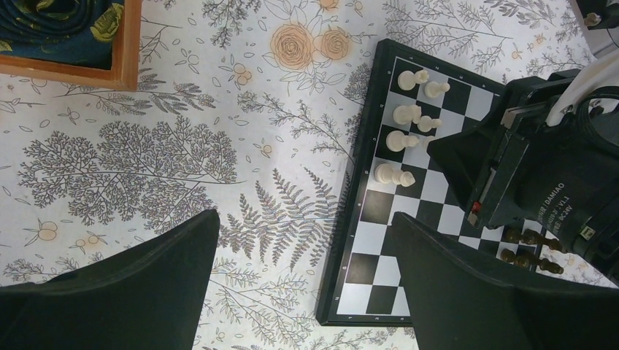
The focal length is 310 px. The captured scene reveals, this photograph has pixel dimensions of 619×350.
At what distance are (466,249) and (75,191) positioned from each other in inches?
10.60

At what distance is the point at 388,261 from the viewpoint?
12.57 inches

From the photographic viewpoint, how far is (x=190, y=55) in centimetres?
25.1

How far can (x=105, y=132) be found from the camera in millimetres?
239

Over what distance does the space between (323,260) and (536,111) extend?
220mm

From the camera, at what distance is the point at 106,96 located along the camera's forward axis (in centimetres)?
23.6

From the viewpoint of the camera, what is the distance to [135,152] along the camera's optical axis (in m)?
0.248

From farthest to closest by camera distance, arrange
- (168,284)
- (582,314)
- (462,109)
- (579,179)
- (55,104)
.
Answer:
(462,109) > (55,104) > (579,179) > (168,284) > (582,314)

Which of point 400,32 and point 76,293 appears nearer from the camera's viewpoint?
point 76,293

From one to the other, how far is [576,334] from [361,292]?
0.908ft

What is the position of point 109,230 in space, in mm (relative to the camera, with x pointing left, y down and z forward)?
(161, 42, 249)

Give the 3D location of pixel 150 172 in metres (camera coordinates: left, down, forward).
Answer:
(0.130, -0.005, 0.253)

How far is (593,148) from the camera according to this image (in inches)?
6.38

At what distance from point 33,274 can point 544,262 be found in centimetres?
49.7

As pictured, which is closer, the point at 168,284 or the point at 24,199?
the point at 168,284

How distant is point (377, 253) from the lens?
0.313 meters

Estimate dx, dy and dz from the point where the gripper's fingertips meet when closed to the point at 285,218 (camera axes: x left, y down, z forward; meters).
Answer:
(0.022, 0.019, 0.146)

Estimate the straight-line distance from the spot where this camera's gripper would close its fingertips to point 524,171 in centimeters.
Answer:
12.8

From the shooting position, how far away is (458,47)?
0.331 meters

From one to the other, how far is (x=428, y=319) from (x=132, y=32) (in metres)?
0.243

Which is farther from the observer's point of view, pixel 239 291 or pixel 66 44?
pixel 239 291

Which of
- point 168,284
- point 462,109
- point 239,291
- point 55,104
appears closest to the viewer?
point 168,284

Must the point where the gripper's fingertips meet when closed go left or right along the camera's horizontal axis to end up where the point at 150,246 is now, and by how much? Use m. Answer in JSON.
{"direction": "left", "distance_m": 0.047}

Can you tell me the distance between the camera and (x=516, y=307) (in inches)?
2.40

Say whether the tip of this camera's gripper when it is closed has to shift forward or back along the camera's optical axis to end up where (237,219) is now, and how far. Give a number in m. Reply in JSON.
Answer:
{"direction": "forward", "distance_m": 0.132}

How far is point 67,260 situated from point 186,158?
120 millimetres

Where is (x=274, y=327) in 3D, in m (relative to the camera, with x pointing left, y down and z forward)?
(0.036, 0.146, 0.307)
